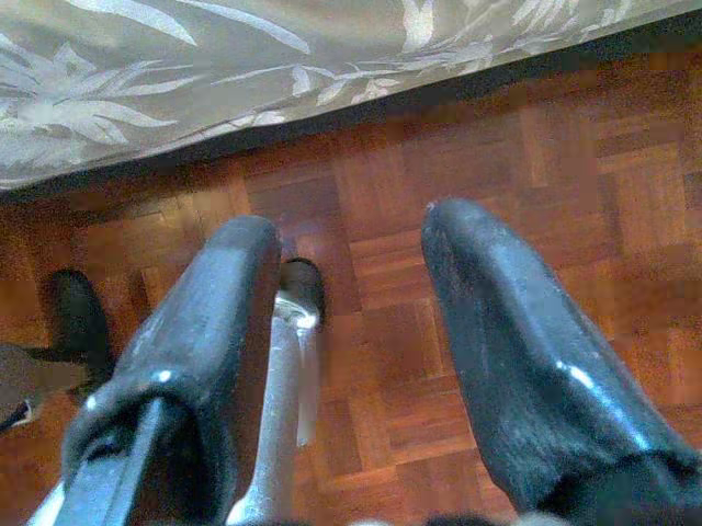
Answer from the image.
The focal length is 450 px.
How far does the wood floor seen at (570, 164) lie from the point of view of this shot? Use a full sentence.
The wood floor seen at (570, 164) has a depth from the camera of 669 mm.
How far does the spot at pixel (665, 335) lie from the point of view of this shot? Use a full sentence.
The spot at pixel (665, 335) has a depth from the camera of 707 mm.
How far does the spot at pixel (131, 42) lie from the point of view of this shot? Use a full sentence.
The spot at pixel (131, 42) has a depth from the camera of 268 mm.
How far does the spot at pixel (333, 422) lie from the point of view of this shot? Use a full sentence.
The spot at pixel (333, 422) has a depth from the camera of 705 mm.
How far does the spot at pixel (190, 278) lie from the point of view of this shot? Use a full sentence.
The spot at pixel (190, 278) has a depth from the camera of 67 mm.
